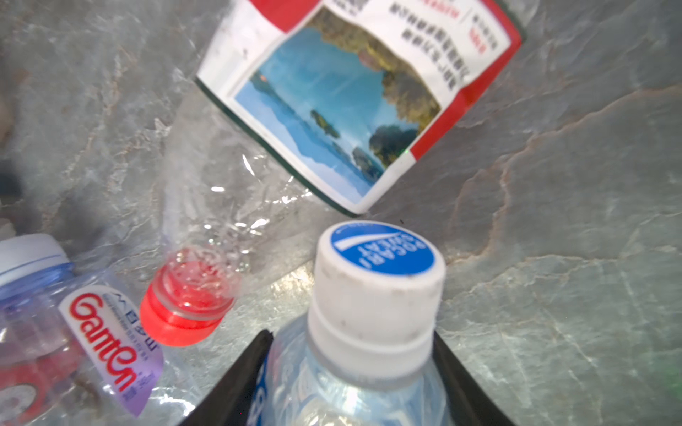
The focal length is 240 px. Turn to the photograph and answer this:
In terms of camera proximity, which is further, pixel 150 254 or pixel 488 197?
pixel 150 254

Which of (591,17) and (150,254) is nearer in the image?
(591,17)

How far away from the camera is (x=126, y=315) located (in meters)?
0.124

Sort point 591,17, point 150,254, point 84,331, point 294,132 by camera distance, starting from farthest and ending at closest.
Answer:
point 150,254, point 84,331, point 591,17, point 294,132

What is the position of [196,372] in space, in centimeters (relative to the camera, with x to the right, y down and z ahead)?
(-9.3, 9.9, 15.1)

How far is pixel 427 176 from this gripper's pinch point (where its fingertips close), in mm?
73

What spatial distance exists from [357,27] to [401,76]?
0.053 feet

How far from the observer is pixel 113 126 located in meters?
0.124

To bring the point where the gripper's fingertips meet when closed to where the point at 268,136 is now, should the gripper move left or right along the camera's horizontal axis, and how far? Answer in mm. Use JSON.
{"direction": "left", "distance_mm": 19}

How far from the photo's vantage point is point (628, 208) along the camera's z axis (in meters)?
0.094

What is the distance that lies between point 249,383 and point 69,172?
15.5cm

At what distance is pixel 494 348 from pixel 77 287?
20.1 centimetres

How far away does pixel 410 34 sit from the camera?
0.061 meters

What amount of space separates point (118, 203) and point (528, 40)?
20.7 centimetres

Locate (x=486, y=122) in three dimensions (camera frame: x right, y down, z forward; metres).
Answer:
(0.057, -0.031, 0.096)

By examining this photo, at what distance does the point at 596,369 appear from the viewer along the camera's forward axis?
0.110 m

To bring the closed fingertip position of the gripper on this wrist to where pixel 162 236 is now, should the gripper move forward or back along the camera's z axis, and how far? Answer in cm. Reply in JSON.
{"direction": "forward", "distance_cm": 3.5}

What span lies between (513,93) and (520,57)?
0.038 feet

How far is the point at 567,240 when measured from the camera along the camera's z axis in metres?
0.100

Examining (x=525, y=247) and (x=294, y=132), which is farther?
(x=525, y=247)

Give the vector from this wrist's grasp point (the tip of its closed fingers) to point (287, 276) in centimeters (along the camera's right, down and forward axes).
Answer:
(-2.9, -1.6, 3.1)

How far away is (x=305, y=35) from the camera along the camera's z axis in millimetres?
62

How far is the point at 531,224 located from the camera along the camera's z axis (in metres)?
0.101

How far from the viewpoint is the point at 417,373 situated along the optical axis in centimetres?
6.5

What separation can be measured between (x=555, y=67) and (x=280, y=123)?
102 millimetres

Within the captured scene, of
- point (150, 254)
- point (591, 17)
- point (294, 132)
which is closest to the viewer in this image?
point (294, 132)

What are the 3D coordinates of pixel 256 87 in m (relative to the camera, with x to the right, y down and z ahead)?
(-0.023, -0.029, 0.063)
